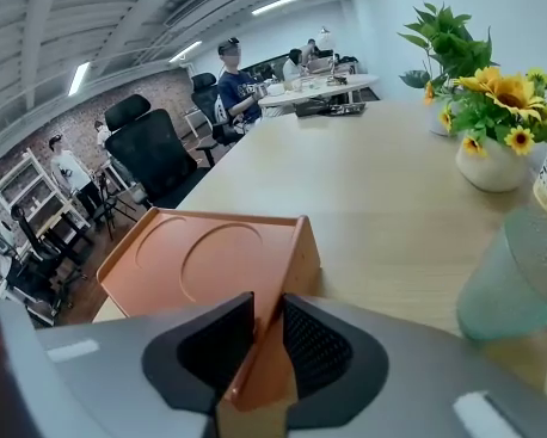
- Looking at this photo, is the spot at x=302, y=84 or the box seen at x=204, y=259 farther from where the picture was taken?
A: the spot at x=302, y=84 B: the box seen at x=204, y=259
- A
- Looking at this photo, is the spot at x=271, y=123 or the spot at x=333, y=184 farther from where the picture was taken?
A: the spot at x=271, y=123 B: the spot at x=333, y=184
- A
- Looking at this photo, is the spot at x=281, y=357 or the spot at x=376, y=153 farther from where the picture was taken?
A: the spot at x=281, y=357 B: the spot at x=376, y=153
- B
- Looking at this photo, is the spot at x=272, y=340 or the spot at x=301, y=71 farther from where the picture was taken?
A: the spot at x=272, y=340 B: the spot at x=301, y=71
- B
- how far is the box seen at x=204, y=259 from the spot at x=333, y=184 in real life
A: 23.9 centimeters B: 41.1 centimeters C: 70.5 centimeters D: 121.0 centimeters
- A
- Straight-line distance, the spot at x=281, y=357 to the spot at x=271, y=123?
A: 75.1 centimeters B: 35.9 centimeters C: 51.9 centimeters
- A
- How far apart, point to point, are the spot at x=302, y=84 and the spot at x=272, y=340?
A: 149.6 centimeters B: 87.5 centimeters
- A
